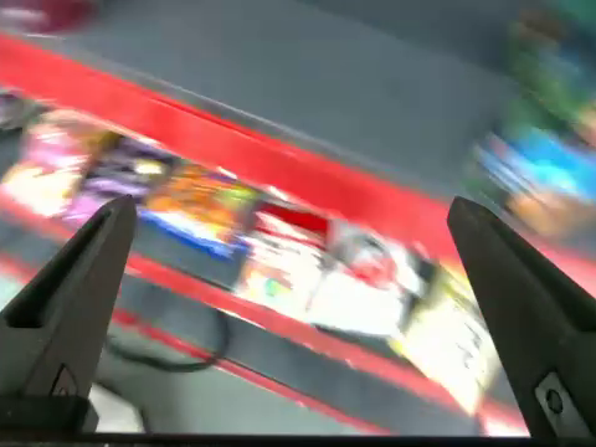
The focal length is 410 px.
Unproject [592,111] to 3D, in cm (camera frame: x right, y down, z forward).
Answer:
(13.8, -5.3, 20.7)

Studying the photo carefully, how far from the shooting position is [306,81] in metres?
0.303

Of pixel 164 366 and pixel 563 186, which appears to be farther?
pixel 164 366

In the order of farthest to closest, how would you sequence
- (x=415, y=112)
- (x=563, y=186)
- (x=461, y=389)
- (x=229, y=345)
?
(x=229, y=345) → (x=461, y=389) → (x=415, y=112) → (x=563, y=186)

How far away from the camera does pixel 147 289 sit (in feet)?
3.261

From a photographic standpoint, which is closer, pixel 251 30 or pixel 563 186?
pixel 563 186

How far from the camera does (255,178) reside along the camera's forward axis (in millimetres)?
289

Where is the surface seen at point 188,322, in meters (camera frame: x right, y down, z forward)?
(-0.269, 0.243, 0.981)

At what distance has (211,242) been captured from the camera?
64.5 centimetres

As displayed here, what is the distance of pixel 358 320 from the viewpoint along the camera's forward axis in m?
0.650

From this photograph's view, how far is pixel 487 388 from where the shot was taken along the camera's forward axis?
2.188ft

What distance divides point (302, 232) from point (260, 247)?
2.81 inches

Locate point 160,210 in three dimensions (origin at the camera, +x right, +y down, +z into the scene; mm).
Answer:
(-223, -20, 648)

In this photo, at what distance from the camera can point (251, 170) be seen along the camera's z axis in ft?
0.939

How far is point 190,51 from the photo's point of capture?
29.8cm

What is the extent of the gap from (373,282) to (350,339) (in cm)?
9.5

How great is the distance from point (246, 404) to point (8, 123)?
0.823 metres

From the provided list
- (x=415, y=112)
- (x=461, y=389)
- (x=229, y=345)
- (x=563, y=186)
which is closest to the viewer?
(x=563, y=186)

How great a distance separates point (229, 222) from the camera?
66.3cm

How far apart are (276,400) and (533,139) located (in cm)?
96.9

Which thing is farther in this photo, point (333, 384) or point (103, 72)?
point (333, 384)

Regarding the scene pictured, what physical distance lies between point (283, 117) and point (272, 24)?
9.9 cm

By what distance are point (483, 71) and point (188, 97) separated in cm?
23.6
